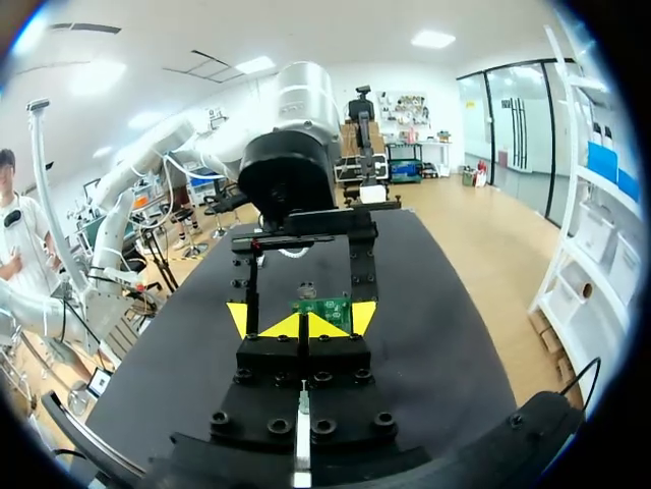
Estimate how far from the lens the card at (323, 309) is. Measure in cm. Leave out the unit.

19.5

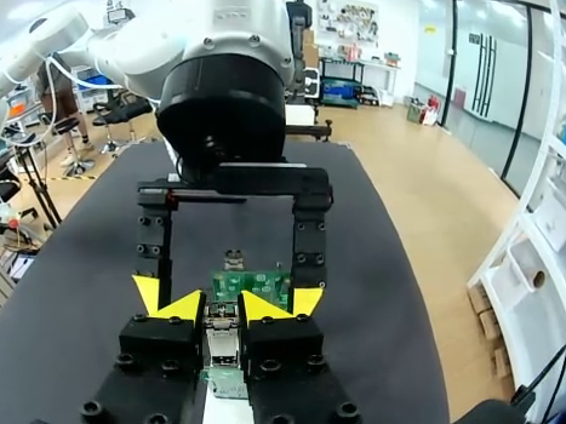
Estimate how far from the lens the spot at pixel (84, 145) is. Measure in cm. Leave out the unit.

239.8

